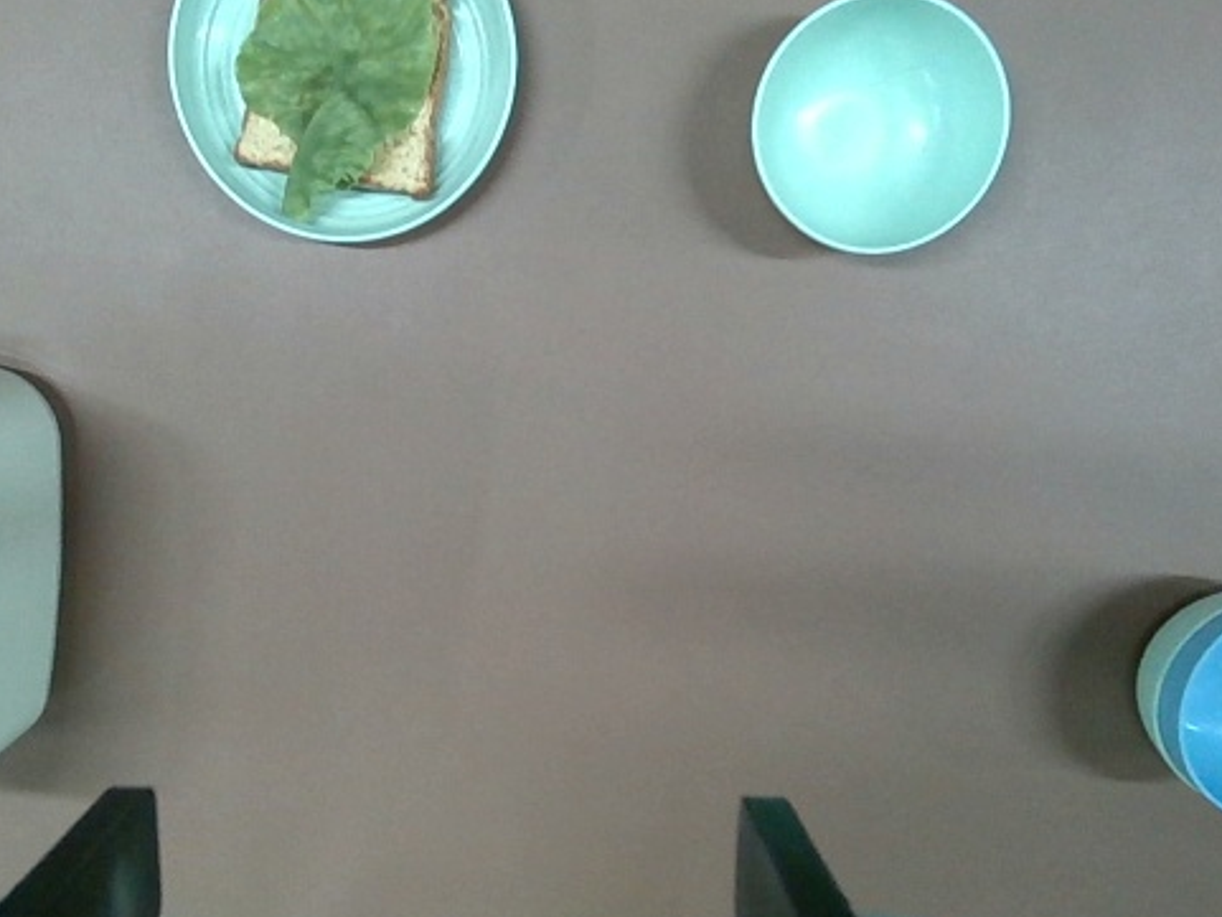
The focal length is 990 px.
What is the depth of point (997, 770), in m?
0.64
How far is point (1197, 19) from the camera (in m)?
0.55
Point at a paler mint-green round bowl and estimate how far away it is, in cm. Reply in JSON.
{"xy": [885, 97], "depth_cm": 55.6}
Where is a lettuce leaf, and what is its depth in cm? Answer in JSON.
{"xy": [336, 59], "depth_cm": 54.9}
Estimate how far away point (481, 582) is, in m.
0.63
